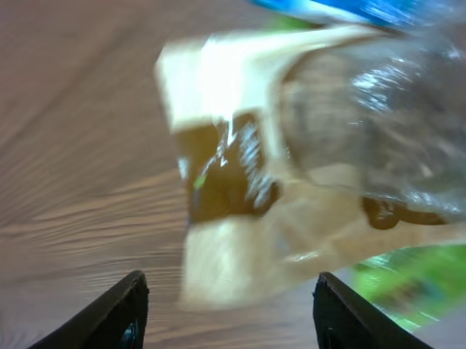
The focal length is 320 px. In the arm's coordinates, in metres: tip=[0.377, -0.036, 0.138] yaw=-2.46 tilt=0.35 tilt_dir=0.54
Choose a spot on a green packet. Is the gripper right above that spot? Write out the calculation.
Green packet: at (416, 275)
Going straight down, the gripper lands at: (301, 151)
Gap right in the image ~ 0.089 m
Gap up in the image ~ -0.082 m
Image right, in the arm's axes = (cos(yaw), sin(yaw)) = (cos(-2.46), sin(-2.46)) = (-0.777, -0.630)
Image up, in the arm's axes = (-sin(yaw), cos(yaw)) = (0.630, -0.777)
Move = gap right * image right + gap up * image up = 0.089 * (-0.777, -0.630) + (-0.082) * (0.630, -0.777) = (-0.121, 0.008) m
Target = tip + move = (0.377, -0.036) + (-0.121, 0.008) = (0.256, -0.028) m
Length of the move = sqrt((-0.121)**2 + 0.008**2) = 0.121 m
Lined up (within 0.02 m)? 0.121 >= 0.02, so no
